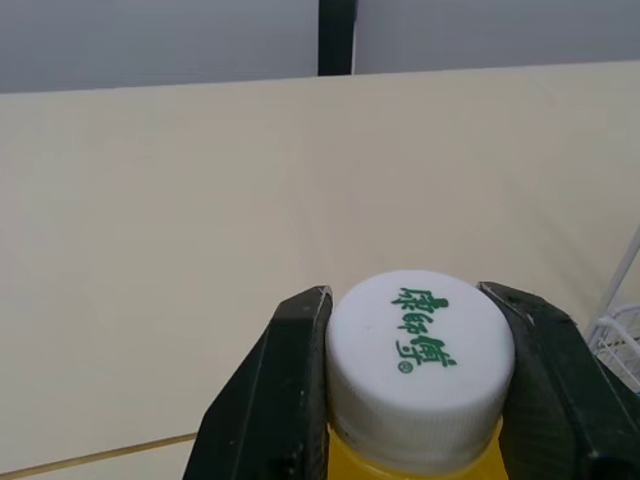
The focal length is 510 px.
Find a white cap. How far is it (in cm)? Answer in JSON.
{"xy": [419, 344], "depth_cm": 7.9}
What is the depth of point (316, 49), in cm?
64.7
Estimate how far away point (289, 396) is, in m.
0.064
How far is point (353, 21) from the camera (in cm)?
62.9
